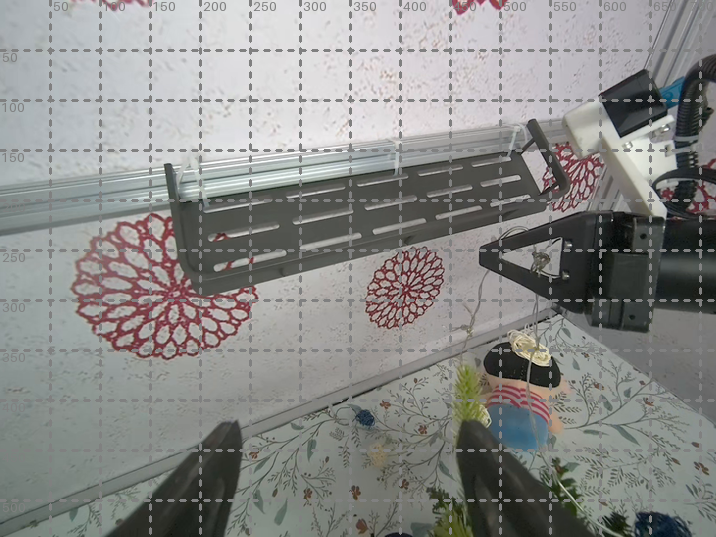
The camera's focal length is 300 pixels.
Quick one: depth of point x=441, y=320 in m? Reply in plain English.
Estimated at 0.605 m.
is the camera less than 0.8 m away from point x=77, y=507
yes
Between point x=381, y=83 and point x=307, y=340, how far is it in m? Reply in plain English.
The distance is about 0.376 m.
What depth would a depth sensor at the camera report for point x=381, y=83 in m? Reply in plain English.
0.350 m.
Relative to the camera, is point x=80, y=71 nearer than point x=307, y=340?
yes
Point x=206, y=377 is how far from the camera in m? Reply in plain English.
Somewhere near 0.479 m.
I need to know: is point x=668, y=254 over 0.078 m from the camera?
yes
